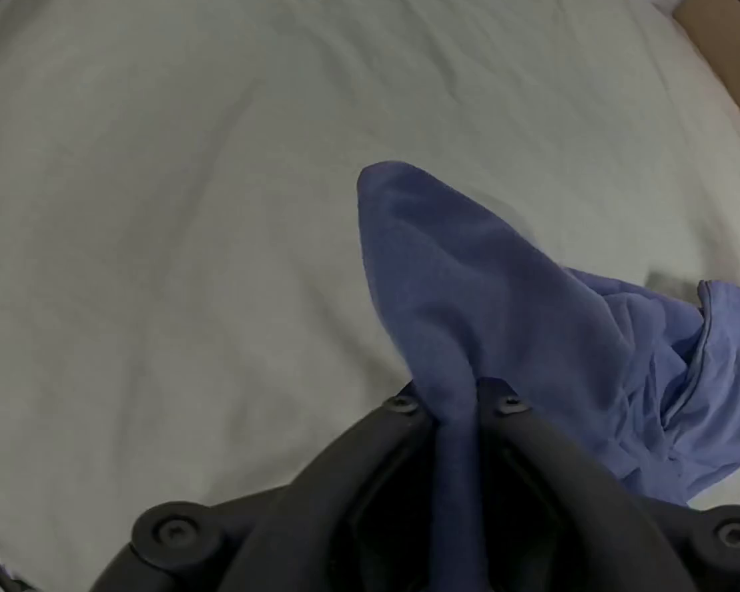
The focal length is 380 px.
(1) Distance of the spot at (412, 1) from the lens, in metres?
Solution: About 0.332 m.
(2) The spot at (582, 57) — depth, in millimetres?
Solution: About 365 mm.
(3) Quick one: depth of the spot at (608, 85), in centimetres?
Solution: About 35.1 cm.
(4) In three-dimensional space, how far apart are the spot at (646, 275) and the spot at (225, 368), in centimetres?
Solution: About 31.3 cm.
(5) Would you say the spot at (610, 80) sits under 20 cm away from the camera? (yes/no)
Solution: No.
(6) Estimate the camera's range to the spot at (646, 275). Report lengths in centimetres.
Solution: About 25.6 cm.
